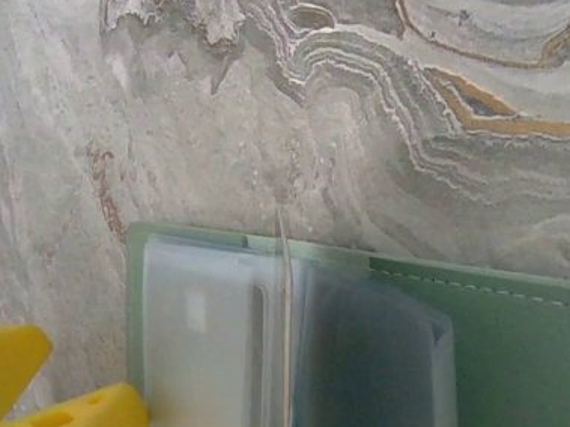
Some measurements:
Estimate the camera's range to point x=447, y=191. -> around 4.4 in
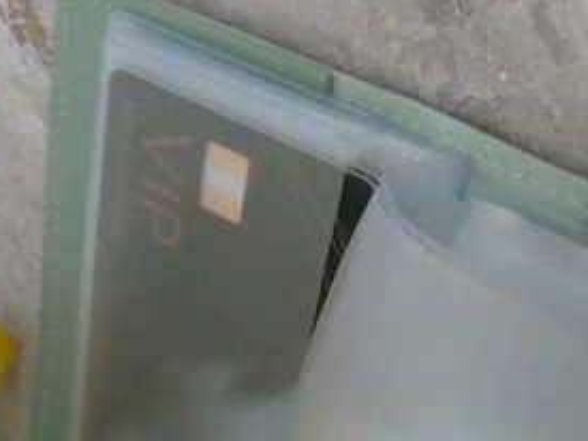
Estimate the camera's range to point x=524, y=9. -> around 4.2 in
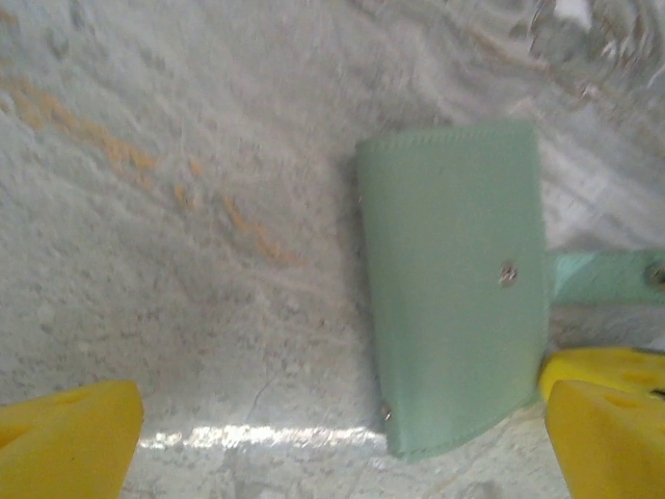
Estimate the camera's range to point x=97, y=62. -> around 4.5 in
